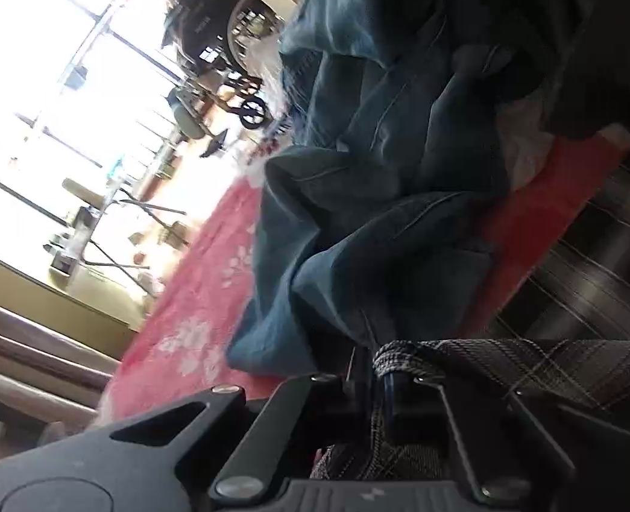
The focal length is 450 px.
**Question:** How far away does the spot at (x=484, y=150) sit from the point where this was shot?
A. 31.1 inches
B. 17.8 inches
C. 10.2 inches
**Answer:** C.

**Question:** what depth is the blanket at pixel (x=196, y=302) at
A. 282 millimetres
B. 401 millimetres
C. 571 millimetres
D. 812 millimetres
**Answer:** C.

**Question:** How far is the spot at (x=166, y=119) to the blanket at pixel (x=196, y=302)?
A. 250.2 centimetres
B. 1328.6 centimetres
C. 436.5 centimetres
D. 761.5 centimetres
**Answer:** A.

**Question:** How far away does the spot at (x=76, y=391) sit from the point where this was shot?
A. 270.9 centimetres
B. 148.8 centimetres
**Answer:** B.

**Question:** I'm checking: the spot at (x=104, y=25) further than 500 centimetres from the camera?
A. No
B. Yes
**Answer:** A.

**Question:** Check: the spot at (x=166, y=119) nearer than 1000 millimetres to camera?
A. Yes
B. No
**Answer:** B.

